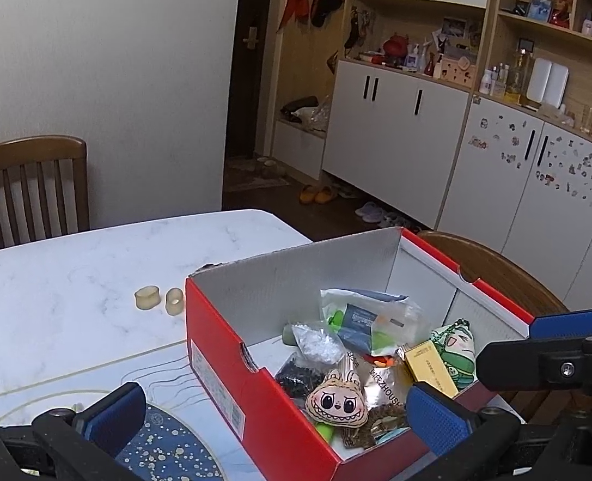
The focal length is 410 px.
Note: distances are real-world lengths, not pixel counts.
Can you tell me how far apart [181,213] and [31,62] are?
775 mm

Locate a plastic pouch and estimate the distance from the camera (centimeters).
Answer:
(368,314), 42.5 centimeters

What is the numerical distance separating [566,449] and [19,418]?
0.403 meters

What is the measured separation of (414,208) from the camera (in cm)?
228.5

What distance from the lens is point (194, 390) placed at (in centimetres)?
36.4

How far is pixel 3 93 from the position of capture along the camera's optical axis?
2.929 ft

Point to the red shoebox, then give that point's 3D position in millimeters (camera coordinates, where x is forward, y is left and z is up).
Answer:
(281,420), at (246, 9, -116)

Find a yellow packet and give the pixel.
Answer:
(431,373)

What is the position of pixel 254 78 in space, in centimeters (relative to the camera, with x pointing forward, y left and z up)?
(307.0, 31.9, 130.2)

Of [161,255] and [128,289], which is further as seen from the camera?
[161,255]

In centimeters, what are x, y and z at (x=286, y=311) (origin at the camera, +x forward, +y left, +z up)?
(43.8, 1.0, -7.6)

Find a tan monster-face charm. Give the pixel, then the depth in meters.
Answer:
(335,402), 0.322 meters

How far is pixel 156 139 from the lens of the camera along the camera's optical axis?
50.45 inches

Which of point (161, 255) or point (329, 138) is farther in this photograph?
point (329, 138)

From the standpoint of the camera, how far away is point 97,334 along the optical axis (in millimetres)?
407

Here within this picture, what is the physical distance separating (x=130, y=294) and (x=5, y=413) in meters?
0.222

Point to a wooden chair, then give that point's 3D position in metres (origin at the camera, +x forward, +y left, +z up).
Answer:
(14, 193), at (1.003, 0.831, 0.167)

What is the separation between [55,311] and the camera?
0.423 meters

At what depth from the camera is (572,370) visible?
0.119 m

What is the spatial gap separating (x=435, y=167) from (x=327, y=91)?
1.290 metres

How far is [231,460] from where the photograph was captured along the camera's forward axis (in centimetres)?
30.2

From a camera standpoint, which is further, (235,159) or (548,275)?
(235,159)
